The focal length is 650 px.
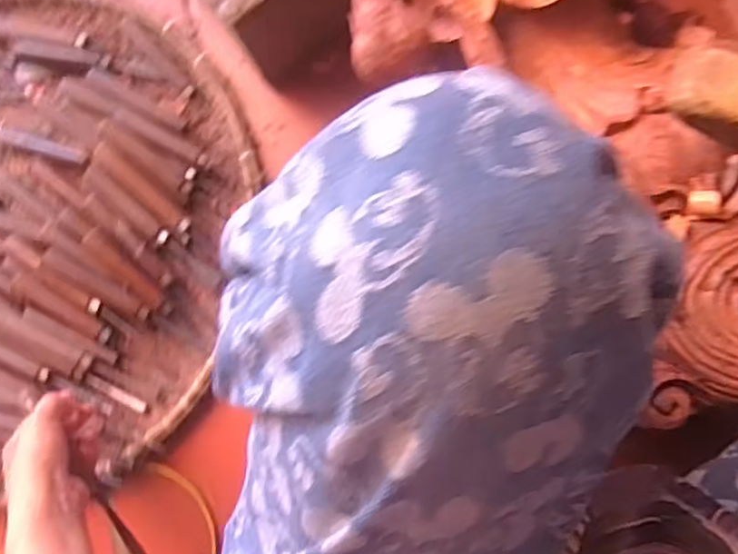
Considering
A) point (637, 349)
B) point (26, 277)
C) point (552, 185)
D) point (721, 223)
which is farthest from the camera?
point (26, 277)

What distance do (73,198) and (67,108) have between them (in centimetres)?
9.9

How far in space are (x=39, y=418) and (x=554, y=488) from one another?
0.405m

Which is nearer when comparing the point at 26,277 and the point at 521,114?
the point at 521,114

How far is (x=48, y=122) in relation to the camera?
0.689m

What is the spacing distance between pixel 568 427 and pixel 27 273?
0.576m

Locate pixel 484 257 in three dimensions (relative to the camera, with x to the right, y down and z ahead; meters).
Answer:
(0.031, -0.005, 0.173)

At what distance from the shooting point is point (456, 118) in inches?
7.42

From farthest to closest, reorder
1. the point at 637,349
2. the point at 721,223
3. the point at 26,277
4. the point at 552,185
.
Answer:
the point at 26,277
the point at 721,223
the point at 637,349
the point at 552,185

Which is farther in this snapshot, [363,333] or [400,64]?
[400,64]

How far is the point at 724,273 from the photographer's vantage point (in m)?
0.384

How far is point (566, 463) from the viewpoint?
0.240 m

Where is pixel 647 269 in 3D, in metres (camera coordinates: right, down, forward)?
(0.085, -0.002, 0.195)

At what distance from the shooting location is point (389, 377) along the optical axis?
183mm

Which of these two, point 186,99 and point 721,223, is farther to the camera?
point 186,99

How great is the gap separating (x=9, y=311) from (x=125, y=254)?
0.134 m

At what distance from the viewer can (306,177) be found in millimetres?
217

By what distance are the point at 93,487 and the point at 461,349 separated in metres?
0.465

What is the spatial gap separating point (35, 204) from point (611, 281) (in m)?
0.647

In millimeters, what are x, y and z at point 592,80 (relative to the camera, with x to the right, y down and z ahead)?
(148, -130, 426)

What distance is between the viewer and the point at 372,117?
0.663 feet

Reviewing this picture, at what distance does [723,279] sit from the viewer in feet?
1.259

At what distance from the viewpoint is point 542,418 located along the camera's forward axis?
20.0 cm
